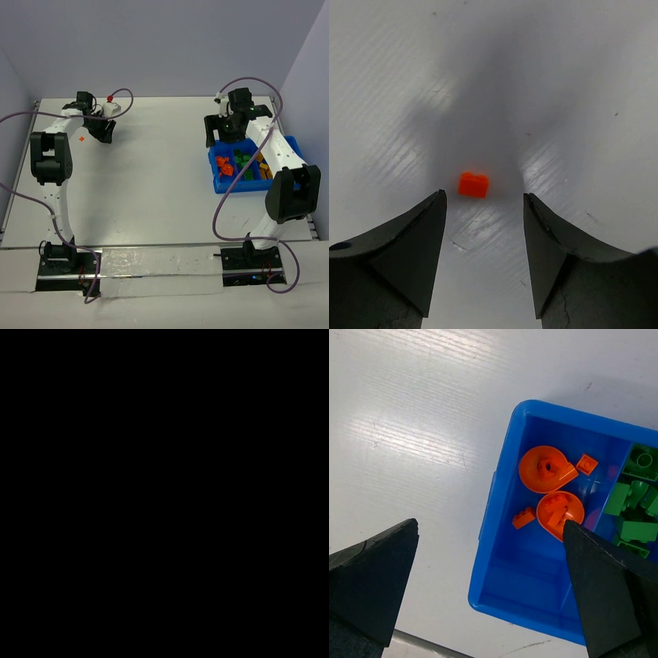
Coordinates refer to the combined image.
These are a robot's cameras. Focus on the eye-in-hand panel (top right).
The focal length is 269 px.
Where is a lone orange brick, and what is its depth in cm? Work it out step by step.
Position in the image: (473, 184)
Edges: (458, 182), (489, 187)
Size in pixels = √((489 − 458)² + (187 − 182)²) = 31 px
True size ≈ 1.8 cm
Distance = focal length × true size ÷ size in pixels = 269 × 1.8 ÷ 31 = 15.6 cm
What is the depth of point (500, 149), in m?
0.151
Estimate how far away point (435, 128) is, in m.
0.144
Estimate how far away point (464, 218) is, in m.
0.162
